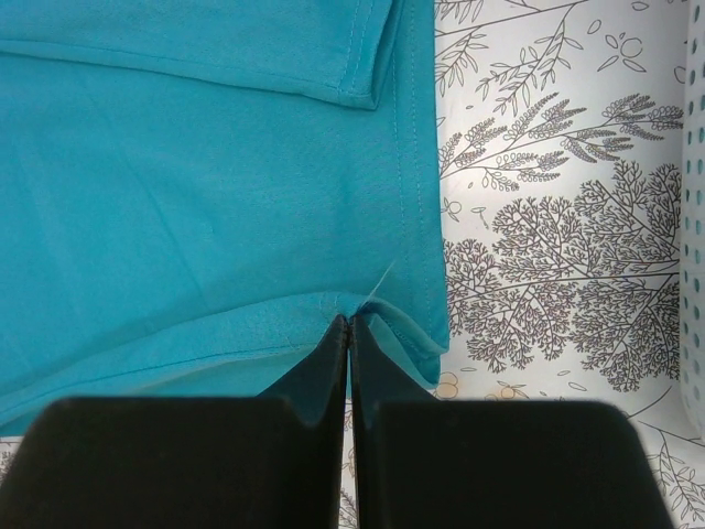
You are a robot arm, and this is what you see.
estimated 3D distance, the spot at (67, 115) to the spot at (307, 223)	14.3 cm
nearest to cam (the spot at (442, 455)|the spot at (655, 147))	The spot at (442, 455)
estimated depth of the spot at (307, 223)	21.9 cm
range to the spot at (408, 175)	20.5 cm
